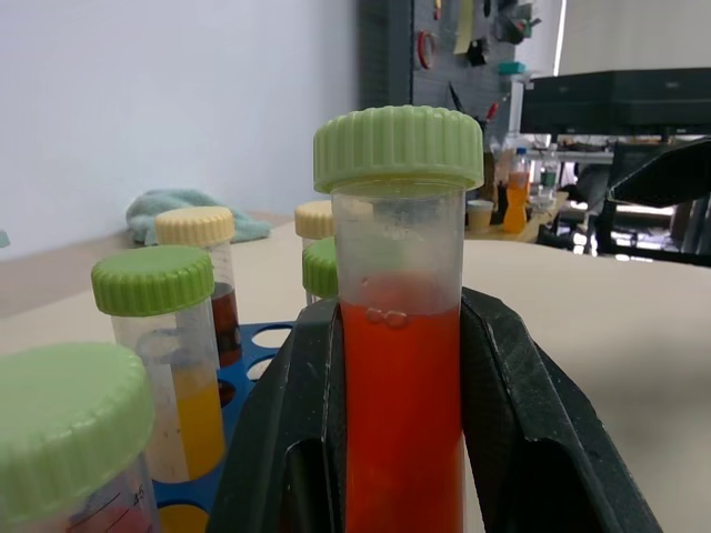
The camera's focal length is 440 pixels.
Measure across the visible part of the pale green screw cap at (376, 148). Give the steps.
Actual span: about 3.1 cm
Edge pixels: (314, 150), (481, 145)
Apparent span = sqrt((481 - 314)^2 + (150 - 145)^2) = 167 px
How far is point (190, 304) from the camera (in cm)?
13.2
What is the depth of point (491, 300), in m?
0.085
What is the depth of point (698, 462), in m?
0.208
